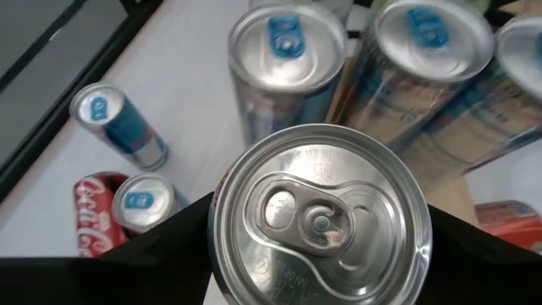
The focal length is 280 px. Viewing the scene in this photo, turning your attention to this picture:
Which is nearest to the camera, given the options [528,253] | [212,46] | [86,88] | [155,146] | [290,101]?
[528,253]

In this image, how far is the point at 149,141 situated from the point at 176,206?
0.129 m

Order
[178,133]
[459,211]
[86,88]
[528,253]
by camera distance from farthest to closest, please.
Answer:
[178,133] > [86,88] > [459,211] > [528,253]

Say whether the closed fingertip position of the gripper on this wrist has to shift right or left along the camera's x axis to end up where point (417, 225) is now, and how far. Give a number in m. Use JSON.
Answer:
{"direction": "right", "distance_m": 0.027}

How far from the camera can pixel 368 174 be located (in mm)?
74

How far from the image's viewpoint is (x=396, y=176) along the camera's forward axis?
7.4 cm

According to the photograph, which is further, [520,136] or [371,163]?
[520,136]

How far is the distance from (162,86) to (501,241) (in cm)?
46.3

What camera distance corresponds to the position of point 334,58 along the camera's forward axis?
11.7 cm

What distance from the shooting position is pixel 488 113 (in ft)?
0.432

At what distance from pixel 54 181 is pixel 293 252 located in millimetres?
440

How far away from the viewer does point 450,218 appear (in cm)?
7.9

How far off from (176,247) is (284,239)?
0.089 ft

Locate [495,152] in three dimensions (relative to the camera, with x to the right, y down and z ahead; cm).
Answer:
(12.3, -0.2, 15.0)

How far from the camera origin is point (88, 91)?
27.7 cm

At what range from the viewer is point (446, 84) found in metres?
0.117

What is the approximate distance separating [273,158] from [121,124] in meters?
0.262

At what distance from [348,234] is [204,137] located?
1.196 ft

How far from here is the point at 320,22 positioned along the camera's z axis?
0.407 feet

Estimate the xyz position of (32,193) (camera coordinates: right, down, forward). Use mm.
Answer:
(-330, 52, 371)

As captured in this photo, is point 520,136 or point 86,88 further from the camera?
point 86,88

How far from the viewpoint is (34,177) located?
1.247 ft

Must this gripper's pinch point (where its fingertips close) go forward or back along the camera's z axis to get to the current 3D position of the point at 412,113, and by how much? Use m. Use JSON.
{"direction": "forward", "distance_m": 0.027}

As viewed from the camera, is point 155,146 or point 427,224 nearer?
point 427,224

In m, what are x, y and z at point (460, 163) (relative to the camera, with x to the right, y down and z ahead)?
(0.116, 0.005, 0.169)

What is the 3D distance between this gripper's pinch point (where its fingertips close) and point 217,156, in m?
0.303

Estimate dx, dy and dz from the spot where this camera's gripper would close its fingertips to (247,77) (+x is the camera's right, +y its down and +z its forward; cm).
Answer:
(-2.1, -5.1, 0.5)
